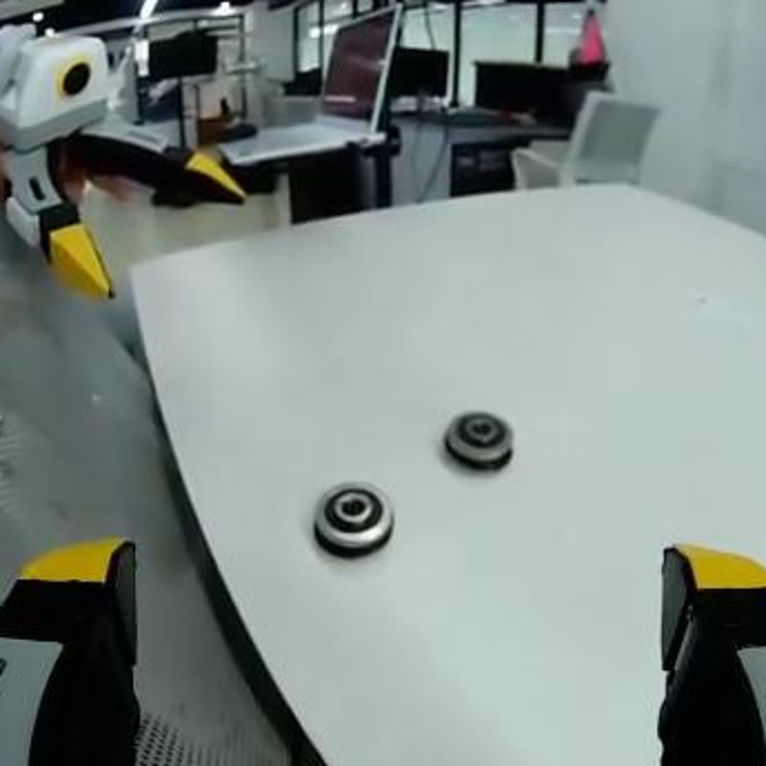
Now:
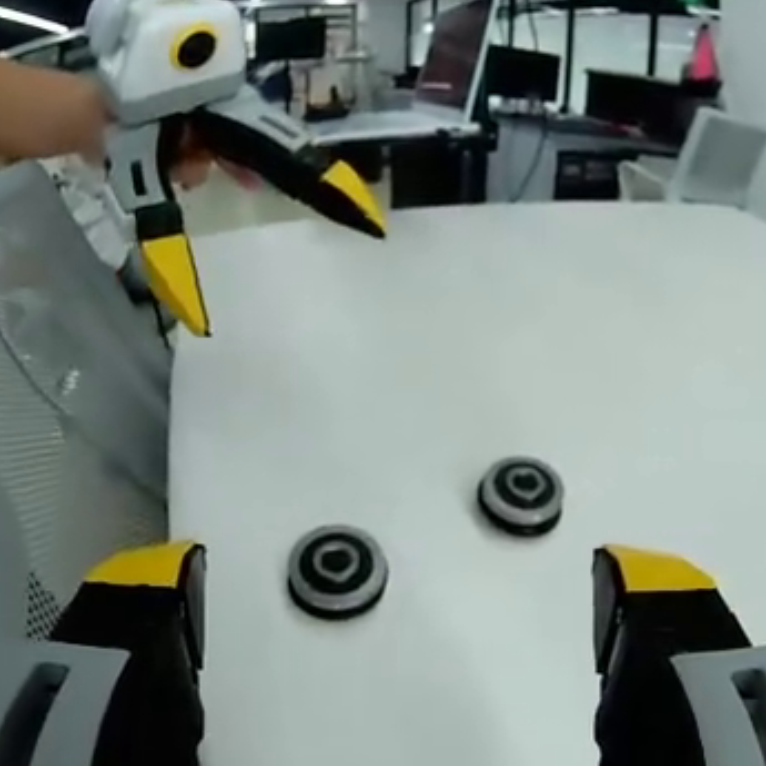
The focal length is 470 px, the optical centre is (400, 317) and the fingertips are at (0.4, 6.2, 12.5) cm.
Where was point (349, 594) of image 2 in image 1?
[367, 532]
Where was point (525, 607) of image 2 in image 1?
[501, 523]
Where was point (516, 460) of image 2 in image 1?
[470, 414]
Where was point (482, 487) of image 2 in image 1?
[448, 436]
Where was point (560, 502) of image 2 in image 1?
[511, 441]
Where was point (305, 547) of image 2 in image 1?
[327, 500]
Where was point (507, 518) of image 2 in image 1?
[471, 457]
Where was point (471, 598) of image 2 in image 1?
[458, 522]
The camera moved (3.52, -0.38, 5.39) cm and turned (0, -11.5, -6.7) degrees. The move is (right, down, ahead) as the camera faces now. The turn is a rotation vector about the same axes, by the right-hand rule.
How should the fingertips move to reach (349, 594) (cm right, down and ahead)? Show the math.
In image 1: (367, 532)
Lens distortion: noticeable, but triangulation still works here
Corrected for the turn = (367, 532) rotated by (0, 11.5, 6.7) degrees = (436, 532)
Parallax in x = 436 − 349 = 87 px
Pixels from centre = 436 − 400 = 36 px
Depth = (focal length × move right − pixels from centre × move ahead) / parallax = (470 × 3.52 − 36 × 5.39) / 87 = (1654.4 − 194.04) / 87 = 1460.36 / 87 = 16.8 cm
Right of the camera ≈ -2.1 cm
Down from the camera ≈ 11.3 cm
From the fingertips = (right, down, depth) − fingertips = (-2.1, 11.3, 16.8) − (0.4, 6.2, 12.5) = (-2.5, 5.1, 4.3) cm
Between the fingers? no
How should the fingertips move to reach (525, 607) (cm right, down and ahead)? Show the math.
In image 1: (501, 523)
Lens distortion: too large to triangulate
Estimated depth ≈ 17.4 cm
Right of the camera ≈ 5.5 cm
Down from the camera ≈ 12.8 cm
From the fingertips = (right, down, depth) − fingertips = (5.5, 12.8, 17.4) − (0.4, 6.2, 12.5) = (5.1, 6.6, 4.9) cm
Between the fingers? no
